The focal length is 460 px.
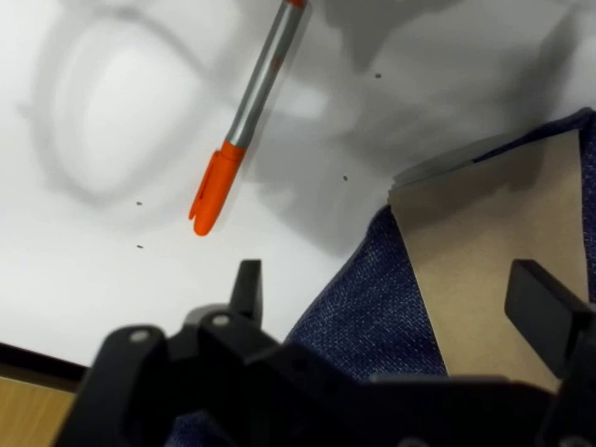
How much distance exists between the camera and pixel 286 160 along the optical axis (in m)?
0.25

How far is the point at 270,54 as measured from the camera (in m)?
0.21

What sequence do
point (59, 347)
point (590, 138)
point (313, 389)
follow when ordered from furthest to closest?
point (59, 347) → point (590, 138) → point (313, 389)

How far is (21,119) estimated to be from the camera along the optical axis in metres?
0.22

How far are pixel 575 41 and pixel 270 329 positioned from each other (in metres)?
0.25

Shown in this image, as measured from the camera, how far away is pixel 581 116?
24.7cm

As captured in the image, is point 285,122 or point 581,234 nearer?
point 285,122

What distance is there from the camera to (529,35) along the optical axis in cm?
22.1

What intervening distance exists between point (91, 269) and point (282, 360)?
0.22 meters

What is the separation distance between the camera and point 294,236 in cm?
27.8

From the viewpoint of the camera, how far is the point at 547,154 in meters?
0.25

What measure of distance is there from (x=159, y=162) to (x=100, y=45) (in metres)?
0.06

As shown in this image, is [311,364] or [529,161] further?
[529,161]

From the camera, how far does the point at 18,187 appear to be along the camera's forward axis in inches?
9.61

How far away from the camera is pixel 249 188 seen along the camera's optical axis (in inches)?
10.10

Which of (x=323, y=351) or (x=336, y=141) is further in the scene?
(x=323, y=351)

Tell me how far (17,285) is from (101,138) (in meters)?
0.12

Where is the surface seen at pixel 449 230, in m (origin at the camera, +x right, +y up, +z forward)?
(0.089, -0.004, 0.266)

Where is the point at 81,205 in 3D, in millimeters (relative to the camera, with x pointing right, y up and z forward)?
(-120, 10, 253)

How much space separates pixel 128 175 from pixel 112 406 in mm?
180

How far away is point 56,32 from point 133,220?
0.10m

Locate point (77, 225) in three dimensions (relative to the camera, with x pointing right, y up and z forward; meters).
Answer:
(-0.126, -0.001, 0.261)

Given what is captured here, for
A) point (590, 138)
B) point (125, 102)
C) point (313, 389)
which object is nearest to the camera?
point (313, 389)
